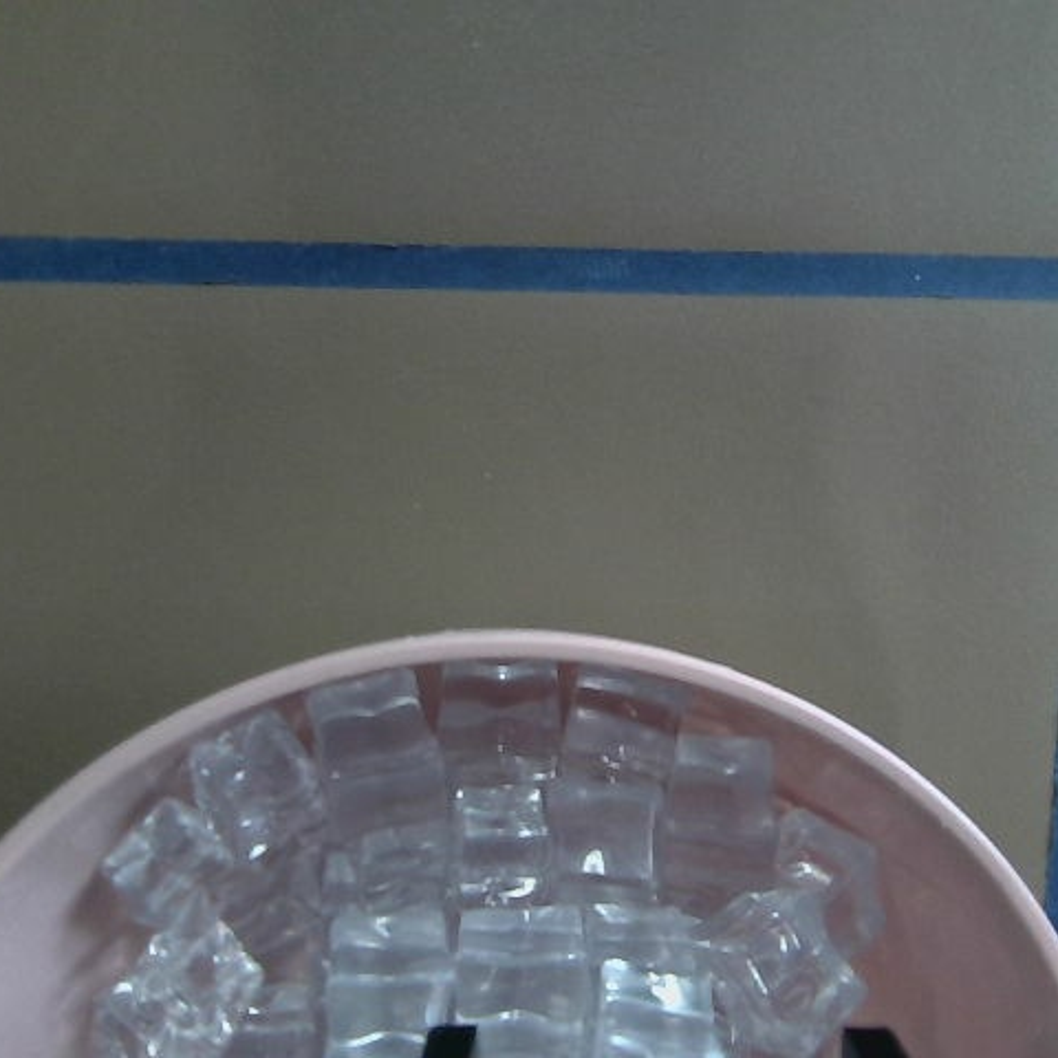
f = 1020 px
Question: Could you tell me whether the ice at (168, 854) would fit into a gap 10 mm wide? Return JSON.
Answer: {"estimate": false}

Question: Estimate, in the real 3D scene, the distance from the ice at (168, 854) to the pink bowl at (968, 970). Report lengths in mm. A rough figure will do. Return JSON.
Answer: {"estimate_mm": 151}

